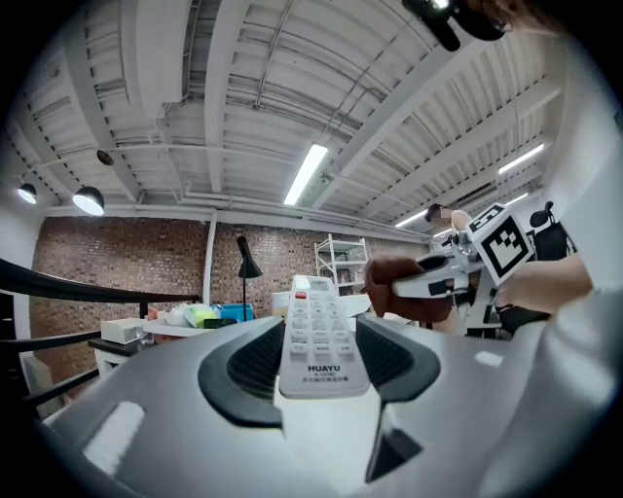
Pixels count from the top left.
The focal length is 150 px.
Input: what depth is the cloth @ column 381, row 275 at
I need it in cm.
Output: 20.3 cm
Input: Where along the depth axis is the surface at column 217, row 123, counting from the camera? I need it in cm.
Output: 119.5 cm
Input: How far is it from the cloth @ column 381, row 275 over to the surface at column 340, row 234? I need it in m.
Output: 3.813 m
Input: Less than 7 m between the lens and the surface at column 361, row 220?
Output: yes
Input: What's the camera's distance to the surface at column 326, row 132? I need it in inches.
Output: 70.7 in
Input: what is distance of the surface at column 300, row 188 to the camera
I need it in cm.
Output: 205.4 cm
